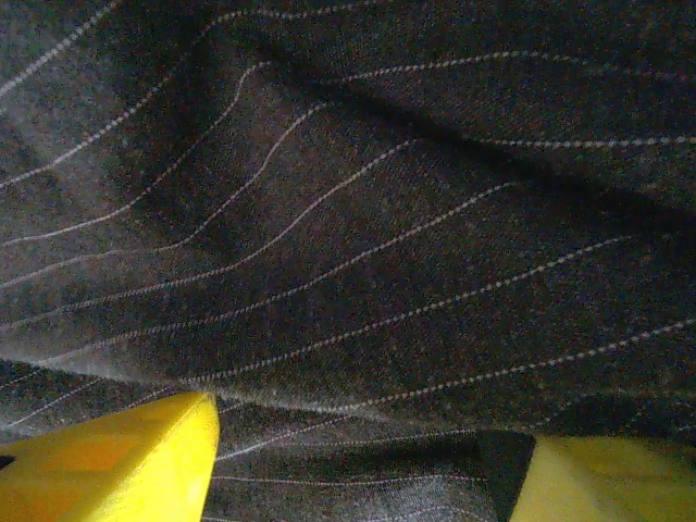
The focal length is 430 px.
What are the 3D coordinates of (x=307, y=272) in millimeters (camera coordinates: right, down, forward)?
(-8, 2, 88)

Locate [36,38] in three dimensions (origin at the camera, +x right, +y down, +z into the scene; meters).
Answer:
(-0.061, -0.044, 0.083)

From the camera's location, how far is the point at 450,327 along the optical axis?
7.8 cm

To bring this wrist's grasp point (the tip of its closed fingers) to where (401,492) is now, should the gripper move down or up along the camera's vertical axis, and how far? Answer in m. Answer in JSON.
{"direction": "down", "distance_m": 0.024}

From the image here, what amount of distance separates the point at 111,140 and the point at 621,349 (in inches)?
4.21

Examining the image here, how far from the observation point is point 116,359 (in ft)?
0.31

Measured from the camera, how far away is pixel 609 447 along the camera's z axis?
0.07 m

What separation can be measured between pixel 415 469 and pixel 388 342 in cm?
4.3

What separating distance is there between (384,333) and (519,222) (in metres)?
0.03

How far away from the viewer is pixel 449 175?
0.256ft

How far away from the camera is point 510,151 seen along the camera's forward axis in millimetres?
76

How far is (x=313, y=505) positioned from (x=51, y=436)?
0.07m

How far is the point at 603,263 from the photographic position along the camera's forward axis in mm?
71

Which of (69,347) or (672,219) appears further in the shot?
(69,347)

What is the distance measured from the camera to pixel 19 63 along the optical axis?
8.7cm

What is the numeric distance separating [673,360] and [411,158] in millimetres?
53

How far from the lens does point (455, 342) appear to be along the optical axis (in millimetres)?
77

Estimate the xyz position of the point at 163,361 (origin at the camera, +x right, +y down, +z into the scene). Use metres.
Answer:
(-0.039, 0.022, 0.092)

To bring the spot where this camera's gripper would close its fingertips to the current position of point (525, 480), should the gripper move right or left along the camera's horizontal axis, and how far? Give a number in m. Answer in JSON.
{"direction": "right", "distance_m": 0.030}

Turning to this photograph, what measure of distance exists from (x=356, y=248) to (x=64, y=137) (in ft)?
0.23

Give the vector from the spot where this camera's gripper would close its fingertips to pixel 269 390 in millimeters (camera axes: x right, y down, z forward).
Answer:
(-17, -8, -9)

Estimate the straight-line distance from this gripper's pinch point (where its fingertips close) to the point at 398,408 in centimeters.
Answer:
2.0

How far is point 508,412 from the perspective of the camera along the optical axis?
7.1 centimetres

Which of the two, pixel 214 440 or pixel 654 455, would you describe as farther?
pixel 214 440
